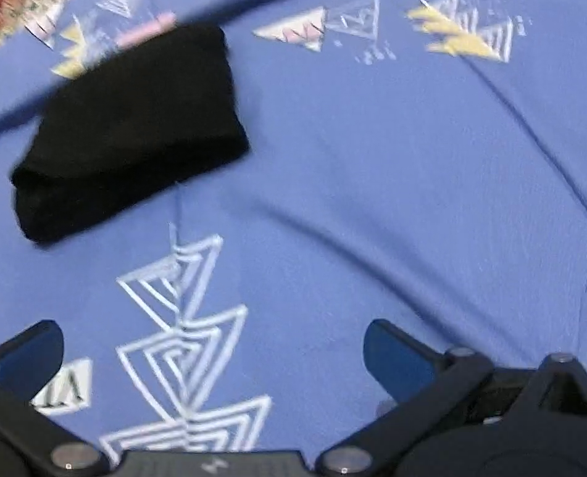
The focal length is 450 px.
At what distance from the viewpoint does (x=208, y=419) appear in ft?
0.717

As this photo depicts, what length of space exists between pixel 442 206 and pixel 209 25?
334 mm

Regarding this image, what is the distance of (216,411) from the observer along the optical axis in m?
0.220

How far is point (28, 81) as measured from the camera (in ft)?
1.813

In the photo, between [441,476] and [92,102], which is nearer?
[441,476]

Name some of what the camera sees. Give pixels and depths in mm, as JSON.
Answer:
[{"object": "sheet", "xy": [438, 189], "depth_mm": 261}]

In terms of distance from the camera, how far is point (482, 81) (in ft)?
1.007

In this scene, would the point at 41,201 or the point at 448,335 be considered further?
the point at 41,201

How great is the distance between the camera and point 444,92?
12.35 inches

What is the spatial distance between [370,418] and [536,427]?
142 millimetres

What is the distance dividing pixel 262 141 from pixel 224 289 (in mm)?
131

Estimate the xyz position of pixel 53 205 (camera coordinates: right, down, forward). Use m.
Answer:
(-0.195, -0.026, 0.341)

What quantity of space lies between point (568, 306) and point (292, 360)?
0.139 meters

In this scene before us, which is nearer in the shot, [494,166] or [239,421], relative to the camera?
[239,421]

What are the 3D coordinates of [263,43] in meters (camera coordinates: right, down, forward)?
(-0.026, -0.205, 0.456)

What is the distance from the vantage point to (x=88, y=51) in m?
0.540

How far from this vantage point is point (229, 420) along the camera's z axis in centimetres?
21.5

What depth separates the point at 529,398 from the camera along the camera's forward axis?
0.073m
